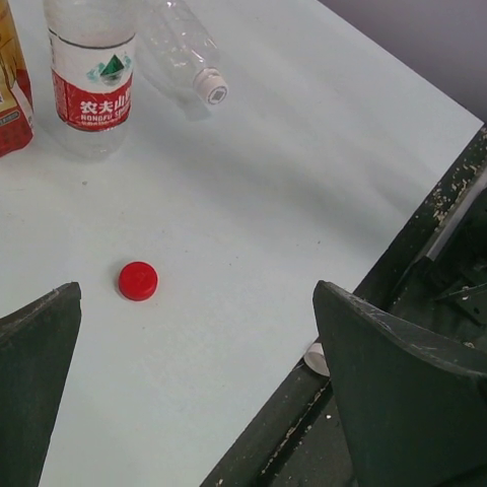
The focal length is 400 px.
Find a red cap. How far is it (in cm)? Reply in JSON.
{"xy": [139, 278], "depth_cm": 32.4}
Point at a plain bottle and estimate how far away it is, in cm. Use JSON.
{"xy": [91, 30], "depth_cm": 26.5}
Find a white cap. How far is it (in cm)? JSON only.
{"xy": [211, 86], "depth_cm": 40.9}
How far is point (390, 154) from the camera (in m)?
0.488
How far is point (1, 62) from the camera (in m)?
0.291
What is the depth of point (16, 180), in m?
0.352
